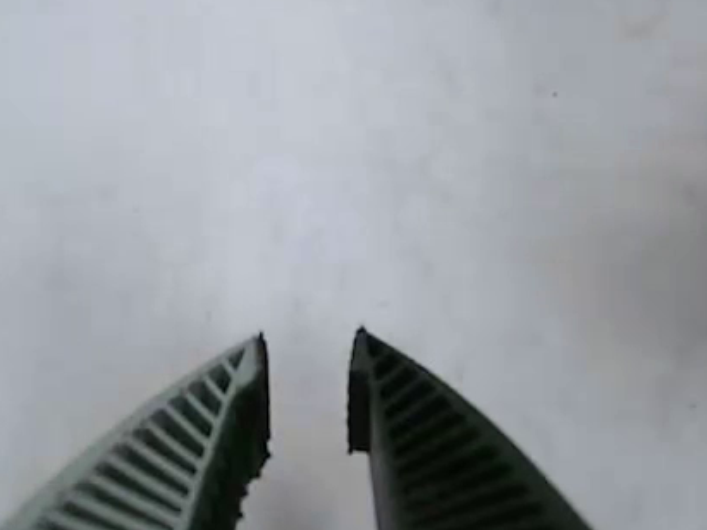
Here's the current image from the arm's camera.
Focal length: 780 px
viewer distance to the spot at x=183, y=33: 16 centimeters
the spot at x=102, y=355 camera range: 15 centimeters
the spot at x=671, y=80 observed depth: 15 centimeters
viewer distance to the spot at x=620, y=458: 13 centimeters
